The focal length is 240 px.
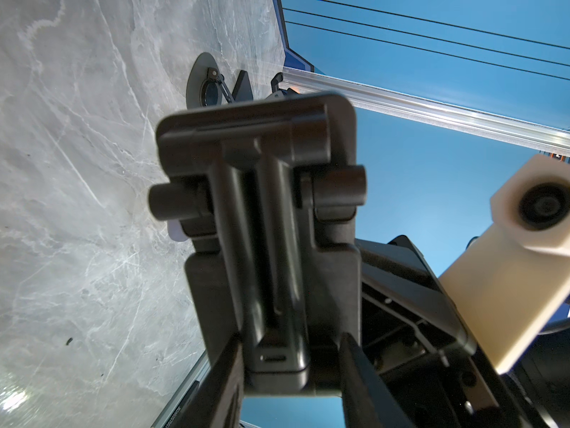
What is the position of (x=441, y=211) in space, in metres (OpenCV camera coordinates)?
(0.457, -0.007, 0.681)

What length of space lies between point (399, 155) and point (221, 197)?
71.9cm

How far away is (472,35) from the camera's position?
15.41 inches

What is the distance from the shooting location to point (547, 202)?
9.4cm

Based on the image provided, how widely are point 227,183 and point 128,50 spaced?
189 mm

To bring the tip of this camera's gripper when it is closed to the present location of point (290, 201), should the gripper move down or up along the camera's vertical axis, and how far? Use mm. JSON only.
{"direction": "up", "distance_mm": 53}

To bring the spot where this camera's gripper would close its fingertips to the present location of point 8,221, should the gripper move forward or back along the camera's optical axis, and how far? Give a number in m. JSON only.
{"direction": "forward", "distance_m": 0.044}

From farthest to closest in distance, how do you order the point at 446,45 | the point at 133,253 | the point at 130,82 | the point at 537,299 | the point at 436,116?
the point at 436,116 > the point at 446,45 > the point at 133,253 > the point at 130,82 > the point at 537,299

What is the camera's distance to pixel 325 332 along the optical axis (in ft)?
0.302

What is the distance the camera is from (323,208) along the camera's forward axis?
0.079 meters

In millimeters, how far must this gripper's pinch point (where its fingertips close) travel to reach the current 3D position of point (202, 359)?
564

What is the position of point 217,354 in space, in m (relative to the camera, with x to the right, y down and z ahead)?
(-0.026, 0.051, 0.094)

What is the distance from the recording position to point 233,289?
80mm

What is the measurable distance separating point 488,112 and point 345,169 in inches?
30.09

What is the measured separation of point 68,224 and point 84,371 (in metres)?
0.140

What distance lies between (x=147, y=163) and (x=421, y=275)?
0.801ft

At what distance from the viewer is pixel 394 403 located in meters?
0.063

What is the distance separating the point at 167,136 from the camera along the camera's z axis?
0.069 m

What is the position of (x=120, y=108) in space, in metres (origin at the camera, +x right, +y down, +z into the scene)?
(-0.129, -0.078, 0.191)

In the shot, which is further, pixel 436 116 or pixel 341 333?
pixel 436 116

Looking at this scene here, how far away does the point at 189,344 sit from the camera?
1.533 feet

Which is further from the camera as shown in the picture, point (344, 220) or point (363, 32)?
point (363, 32)

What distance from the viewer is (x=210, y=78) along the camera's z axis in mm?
293

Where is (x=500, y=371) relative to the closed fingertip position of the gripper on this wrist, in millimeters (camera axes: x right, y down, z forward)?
(95, 18, 10)

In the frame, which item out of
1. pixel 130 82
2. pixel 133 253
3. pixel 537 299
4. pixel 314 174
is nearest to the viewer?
pixel 314 174

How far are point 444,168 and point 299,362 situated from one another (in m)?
0.758
